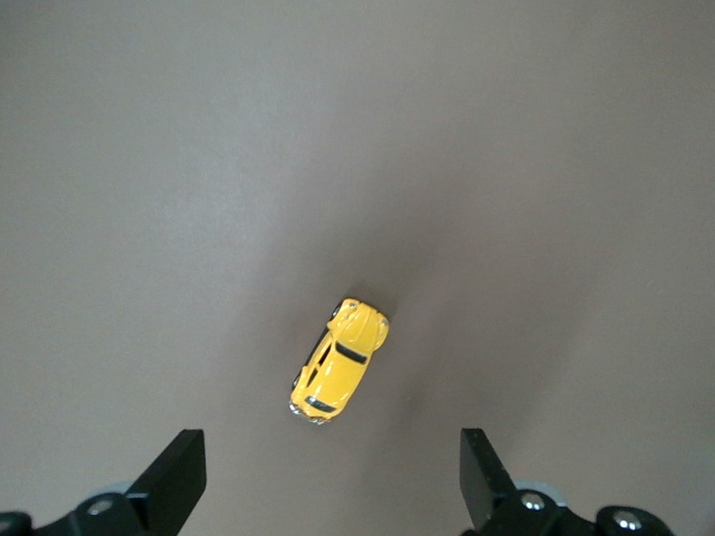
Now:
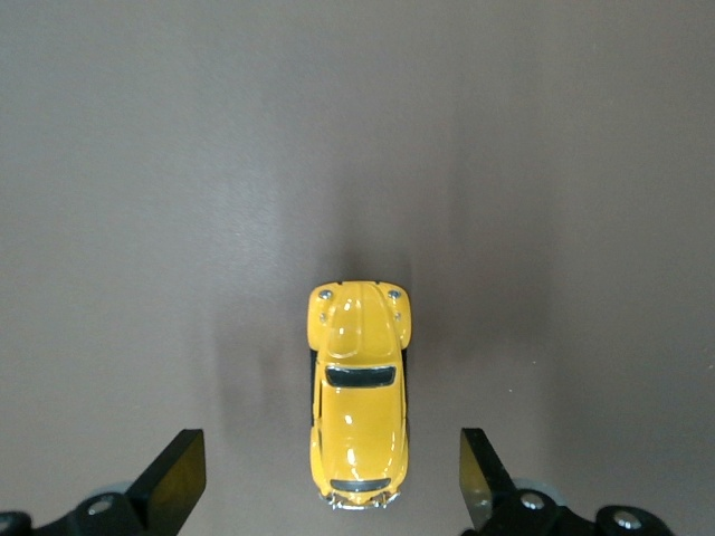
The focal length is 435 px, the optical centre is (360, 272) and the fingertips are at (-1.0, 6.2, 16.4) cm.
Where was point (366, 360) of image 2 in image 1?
[357, 347]
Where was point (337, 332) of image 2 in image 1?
[350, 326]
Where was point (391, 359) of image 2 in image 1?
[368, 352]
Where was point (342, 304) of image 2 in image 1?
[358, 314]
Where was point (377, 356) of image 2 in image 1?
[362, 348]
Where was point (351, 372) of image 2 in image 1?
[347, 349]
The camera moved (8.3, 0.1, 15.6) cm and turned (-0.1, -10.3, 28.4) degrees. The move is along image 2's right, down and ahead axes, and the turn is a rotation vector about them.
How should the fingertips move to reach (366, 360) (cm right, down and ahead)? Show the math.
Match in image 1: (357, 347)
Lens distortion: small
Without the rotation = (357, 347) rotated by (0.1, 10.3, -28.4) degrees = (470, 321)
Disparity in x = 470 − 366 = 104 px
Pixels from centre = 470 − 360 = 110 px
Depth = (focal length × move right − pixels from centre × move ahead) / disparity = (435 × 8.3 − 110 × 15.6) / 104 = (3610.5 − 1716) / 104 = 1894.5 / 104 = 18.2 cm
Right of the camera = (x − centre x) × depth / focal length = (366 − 360) × 18.2 / 435 = 0.3 cm
Down from the camera = (y − centre y) × depth / focal length = (360 − 272) × 18.2 / 435 = 3.7 cm
Offset = (right, down, depth) − fingertips = (0.3, 3.7, 18.2) − (-1.0, 6.2, 16.4) = (1.3, -2.5, 1.8) cm
Between the fingers? no
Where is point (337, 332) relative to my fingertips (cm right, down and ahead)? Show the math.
Match in image 1: (350, 326)
Lens distortion: small
Without the rotation = (350, 326) rotated by (0.1, 10.3, -28.4) degrees = (453, 305)
Disparity in x = 453 − 337 = 116 px
Pixels from centre = 453 − 360 = 93 px
Depth = (focal length × move right − pixels from centre × move ahead) / disparity = (435 × 8.3 − 93 × 15.6) / 116 = (3610.5 − 1450.8) / 116 = 2159.7 / 116 = 18.6 cm
Right of the camera = (x − centre x) × depth / focal length = (337 − 360) × 18.6 / 435 = -1.0 cm
Down from the camera = (y − centre y) × depth / focal length = (332 − 272) × 18.6 / 435 = 2.6 cm
Offset = (right, down, depth) − fingertips = (-1.0, 2.6, 18.6) − (-1.0, 6.2, 16.4) = (0.0, -3.6, 2.2) cm
Between the fingers? no
